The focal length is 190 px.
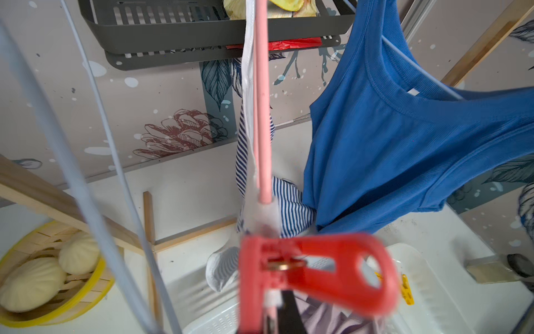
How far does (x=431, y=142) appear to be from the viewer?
0.751 ft

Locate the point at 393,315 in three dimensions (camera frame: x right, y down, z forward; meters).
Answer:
(0.220, 0.246, 0.322)

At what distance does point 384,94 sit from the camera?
0.260 metres

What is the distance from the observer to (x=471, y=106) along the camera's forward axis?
19.2 centimetres

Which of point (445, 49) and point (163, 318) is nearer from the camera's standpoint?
point (163, 318)

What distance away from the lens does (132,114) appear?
46.2 centimetres

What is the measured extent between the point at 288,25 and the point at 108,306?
1.843 feet

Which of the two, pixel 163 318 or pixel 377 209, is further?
pixel 163 318

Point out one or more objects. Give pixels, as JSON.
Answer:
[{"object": "tilted pink hanger", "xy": [263, 115]}, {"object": "brass-coloured spring", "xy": [286, 264]}]

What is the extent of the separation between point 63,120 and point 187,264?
0.391 meters

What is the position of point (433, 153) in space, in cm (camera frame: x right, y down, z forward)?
(21.3, -1.1, 23.8)

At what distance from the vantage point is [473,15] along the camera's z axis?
0.482 metres

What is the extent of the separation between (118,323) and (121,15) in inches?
18.89

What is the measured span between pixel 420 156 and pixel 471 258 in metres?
0.501

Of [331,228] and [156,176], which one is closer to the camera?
[331,228]

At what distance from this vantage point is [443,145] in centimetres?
22.6

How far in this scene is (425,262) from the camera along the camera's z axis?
16.45 inches

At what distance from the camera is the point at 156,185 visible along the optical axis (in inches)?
19.71
